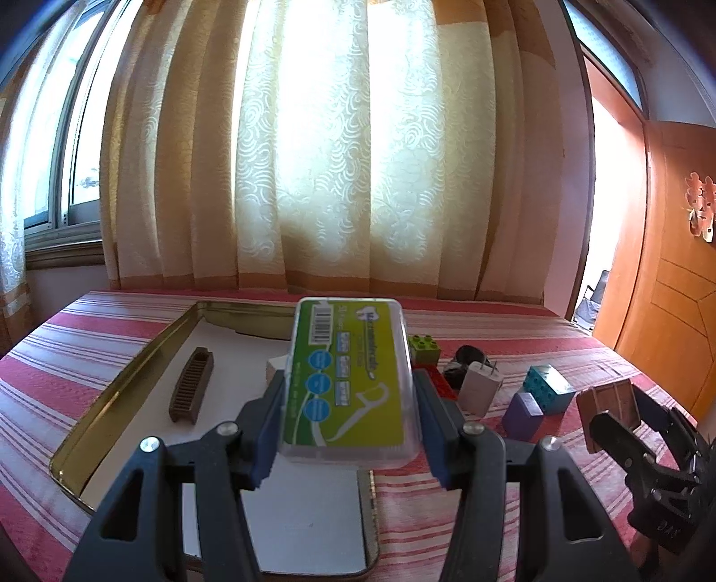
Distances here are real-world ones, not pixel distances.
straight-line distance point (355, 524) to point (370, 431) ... 3.9 inches
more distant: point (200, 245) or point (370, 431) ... point (200, 245)
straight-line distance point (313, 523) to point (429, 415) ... 4.5 inches
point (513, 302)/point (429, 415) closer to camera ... point (429, 415)
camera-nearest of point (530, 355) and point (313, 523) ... point (313, 523)
